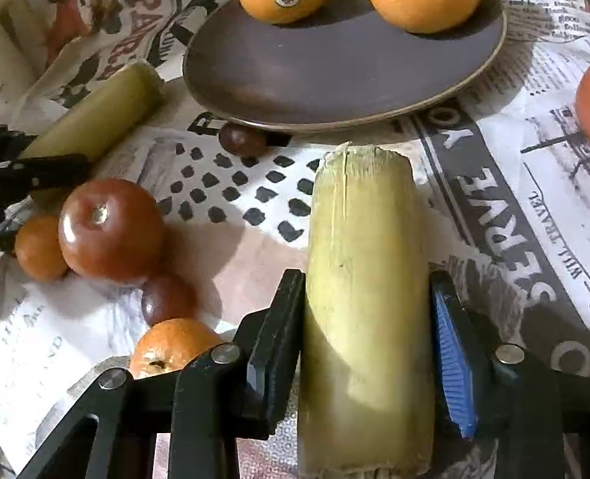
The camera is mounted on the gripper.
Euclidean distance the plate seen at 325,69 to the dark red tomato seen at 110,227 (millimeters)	138
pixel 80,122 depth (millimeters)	202
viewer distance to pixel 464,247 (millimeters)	133
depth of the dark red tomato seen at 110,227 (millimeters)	138
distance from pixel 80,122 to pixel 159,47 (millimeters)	113
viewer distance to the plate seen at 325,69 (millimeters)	195
